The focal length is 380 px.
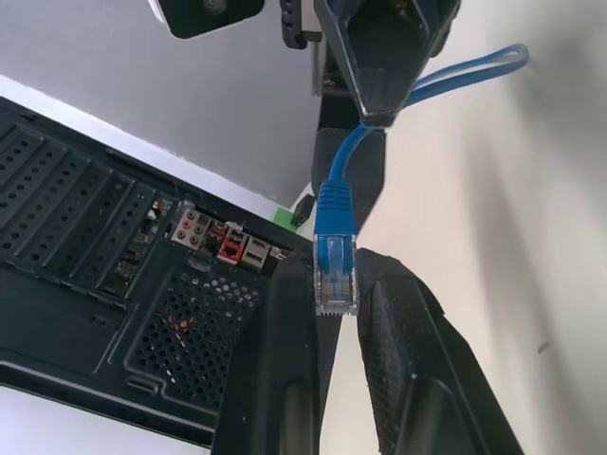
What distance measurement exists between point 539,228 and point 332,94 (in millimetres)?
119

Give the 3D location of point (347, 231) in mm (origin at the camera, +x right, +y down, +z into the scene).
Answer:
(10, 1, 85)

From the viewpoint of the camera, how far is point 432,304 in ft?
0.234

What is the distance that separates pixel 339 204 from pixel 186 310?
0.786ft

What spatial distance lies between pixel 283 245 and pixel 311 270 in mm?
273

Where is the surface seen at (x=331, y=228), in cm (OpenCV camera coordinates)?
(0.6, 0.0, 8.6)

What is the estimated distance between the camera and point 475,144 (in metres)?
0.253

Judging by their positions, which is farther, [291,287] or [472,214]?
[472,214]

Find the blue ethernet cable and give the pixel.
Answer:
(334,211)

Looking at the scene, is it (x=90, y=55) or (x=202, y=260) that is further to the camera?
(x=90, y=55)

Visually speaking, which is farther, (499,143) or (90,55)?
(90,55)

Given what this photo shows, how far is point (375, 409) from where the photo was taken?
0.076 meters

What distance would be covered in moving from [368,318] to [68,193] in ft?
1.002

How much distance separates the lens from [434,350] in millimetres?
63

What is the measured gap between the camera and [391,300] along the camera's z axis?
7.2cm

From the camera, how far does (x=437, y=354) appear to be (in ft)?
0.207

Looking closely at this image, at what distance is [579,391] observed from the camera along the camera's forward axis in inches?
5.06

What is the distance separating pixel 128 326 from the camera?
0.272m
